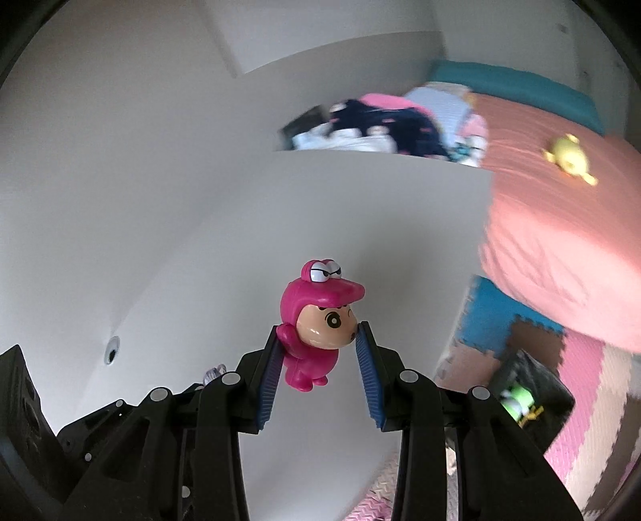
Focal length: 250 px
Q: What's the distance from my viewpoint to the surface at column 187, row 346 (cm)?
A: 28.6 centimetres.
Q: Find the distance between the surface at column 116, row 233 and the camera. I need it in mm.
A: 330 millimetres.
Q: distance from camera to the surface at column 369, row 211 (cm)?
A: 32.0 centimetres.
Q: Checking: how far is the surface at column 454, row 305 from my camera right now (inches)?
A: 8.3 inches.
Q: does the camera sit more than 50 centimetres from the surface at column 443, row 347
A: No.
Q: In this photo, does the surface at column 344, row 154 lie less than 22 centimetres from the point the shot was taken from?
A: No.
